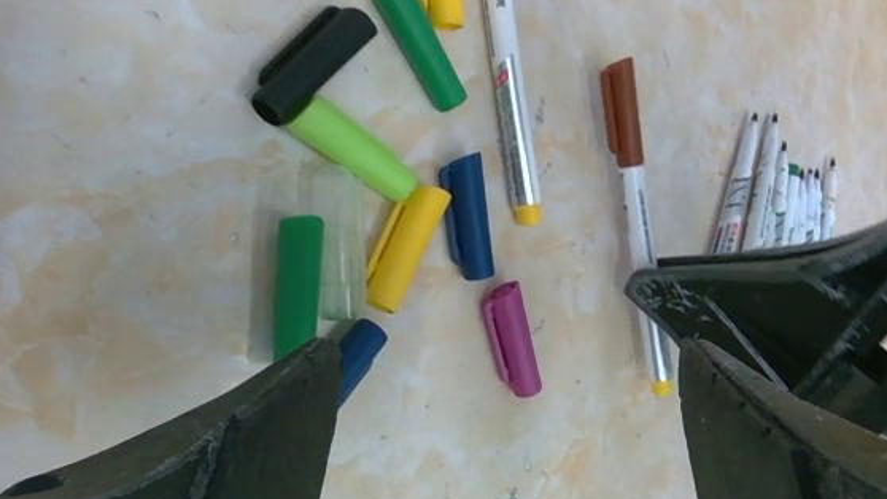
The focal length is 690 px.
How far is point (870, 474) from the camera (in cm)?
7.6
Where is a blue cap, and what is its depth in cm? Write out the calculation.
Location: (460, 174)
Opposite edges: (459, 159), (473, 281)
Apparent span = √((473 - 459)² + (281 - 159)²) = 123 px
Real span ≈ 4.0 cm
Distance from the camera = focal length × real span / apparent span = 690 × 4.0 / 123 = 22.4 cm
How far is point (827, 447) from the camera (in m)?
0.086
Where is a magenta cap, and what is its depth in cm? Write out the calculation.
Location: (503, 304)
Opposite edges: (498, 286), (524, 396)
Apparent span = √((524 - 498)² + (396 - 286)²) = 113 px
Real span ≈ 4.1 cm
Distance from the camera = focal length × real span / apparent span = 690 × 4.1 / 113 = 25.0 cm
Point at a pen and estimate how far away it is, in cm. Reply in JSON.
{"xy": [503, 46], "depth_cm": 23.7}
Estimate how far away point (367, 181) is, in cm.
20.3
